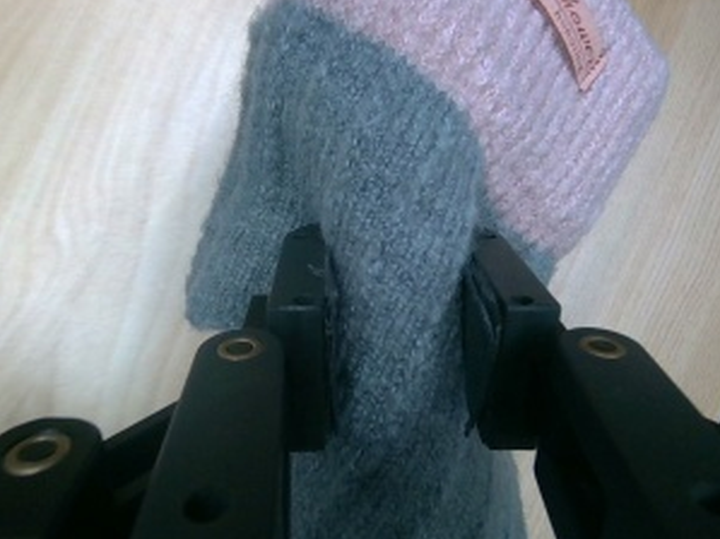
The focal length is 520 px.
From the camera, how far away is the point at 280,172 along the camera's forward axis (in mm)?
116

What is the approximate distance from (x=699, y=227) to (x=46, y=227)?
27.1 cm

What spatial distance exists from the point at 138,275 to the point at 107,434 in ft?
0.210

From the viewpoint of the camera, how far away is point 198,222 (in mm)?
213

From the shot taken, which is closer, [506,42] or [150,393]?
[506,42]

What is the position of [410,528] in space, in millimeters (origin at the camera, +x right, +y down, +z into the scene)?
(9, 47, 93)

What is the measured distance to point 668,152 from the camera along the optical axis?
0.732ft

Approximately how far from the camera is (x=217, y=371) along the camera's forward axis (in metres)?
0.070

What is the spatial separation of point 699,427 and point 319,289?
2.14 inches

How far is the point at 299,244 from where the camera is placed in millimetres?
101

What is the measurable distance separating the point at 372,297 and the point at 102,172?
16.7 cm

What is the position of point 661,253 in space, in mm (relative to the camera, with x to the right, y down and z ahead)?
(126, -6, 219)

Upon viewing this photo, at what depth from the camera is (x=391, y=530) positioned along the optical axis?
9.3cm

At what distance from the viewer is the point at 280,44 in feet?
0.344

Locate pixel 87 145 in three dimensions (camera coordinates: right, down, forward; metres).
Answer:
(-0.112, -0.051, 0.214)

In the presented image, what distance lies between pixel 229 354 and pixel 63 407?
0.551ft

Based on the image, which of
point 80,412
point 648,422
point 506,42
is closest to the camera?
point 648,422

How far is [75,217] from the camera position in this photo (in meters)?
0.211

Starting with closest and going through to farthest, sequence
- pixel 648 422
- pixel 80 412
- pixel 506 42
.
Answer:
pixel 648 422
pixel 506 42
pixel 80 412

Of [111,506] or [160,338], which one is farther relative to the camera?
[160,338]

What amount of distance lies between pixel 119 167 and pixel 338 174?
0.151 m

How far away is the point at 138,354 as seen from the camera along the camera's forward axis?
207mm

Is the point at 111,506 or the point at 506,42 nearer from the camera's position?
the point at 111,506
